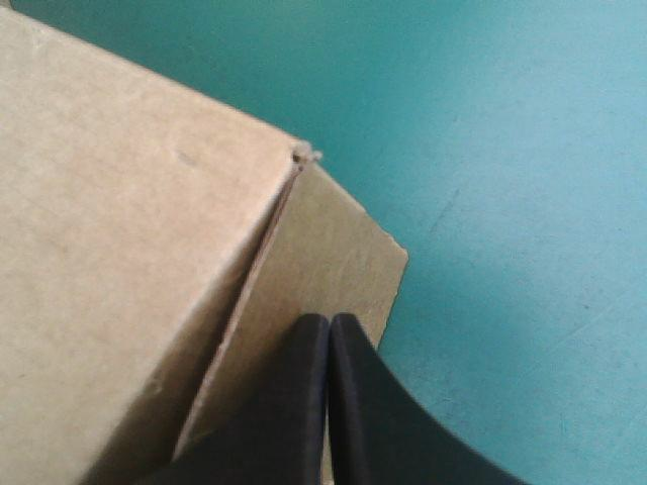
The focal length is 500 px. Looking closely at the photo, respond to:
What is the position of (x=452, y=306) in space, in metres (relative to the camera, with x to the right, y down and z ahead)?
(0.065, 0.044, 0.252)

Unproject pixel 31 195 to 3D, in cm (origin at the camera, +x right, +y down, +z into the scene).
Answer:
(-5.7, -0.5, 9.8)

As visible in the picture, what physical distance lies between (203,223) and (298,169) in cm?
2.0

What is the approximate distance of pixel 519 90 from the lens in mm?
255

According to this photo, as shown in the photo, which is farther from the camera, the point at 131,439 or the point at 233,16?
the point at 233,16

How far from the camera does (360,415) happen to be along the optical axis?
76 millimetres

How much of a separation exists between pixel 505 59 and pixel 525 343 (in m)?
0.14

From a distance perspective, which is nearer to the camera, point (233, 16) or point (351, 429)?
point (351, 429)

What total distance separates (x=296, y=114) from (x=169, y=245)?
20.9 centimetres

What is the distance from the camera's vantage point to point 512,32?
26.0 centimetres

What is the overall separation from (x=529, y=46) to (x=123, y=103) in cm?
22.3

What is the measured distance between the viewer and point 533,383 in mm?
238

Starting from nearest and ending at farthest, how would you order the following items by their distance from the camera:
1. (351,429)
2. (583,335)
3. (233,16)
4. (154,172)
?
(351,429) < (154,172) < (583,335) < (233,16)

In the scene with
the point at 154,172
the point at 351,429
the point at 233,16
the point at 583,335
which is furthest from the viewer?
the point at 233,16

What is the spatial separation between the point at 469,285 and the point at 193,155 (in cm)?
19.1

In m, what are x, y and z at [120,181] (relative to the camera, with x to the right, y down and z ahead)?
(-0.038, -0.007, 0.095)

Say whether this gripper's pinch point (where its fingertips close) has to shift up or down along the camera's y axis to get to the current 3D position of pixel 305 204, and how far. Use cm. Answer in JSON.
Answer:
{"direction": "up", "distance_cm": 3.5}

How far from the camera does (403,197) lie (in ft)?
0.87

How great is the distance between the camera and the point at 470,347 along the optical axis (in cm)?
24.7

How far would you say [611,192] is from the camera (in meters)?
0.24

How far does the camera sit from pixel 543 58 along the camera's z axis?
254 millimetres

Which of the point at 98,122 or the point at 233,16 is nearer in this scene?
the point at 98,122

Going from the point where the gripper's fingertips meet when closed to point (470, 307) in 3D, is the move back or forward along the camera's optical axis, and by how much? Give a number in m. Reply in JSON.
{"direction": "forward", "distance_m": 0.127}

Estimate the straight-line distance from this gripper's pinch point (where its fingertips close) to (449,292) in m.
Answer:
0.14

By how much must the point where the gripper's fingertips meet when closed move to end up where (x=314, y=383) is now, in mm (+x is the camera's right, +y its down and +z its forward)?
(-3, -4, -35)

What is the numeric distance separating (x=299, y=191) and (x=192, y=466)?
0.05m

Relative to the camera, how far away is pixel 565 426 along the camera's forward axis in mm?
232
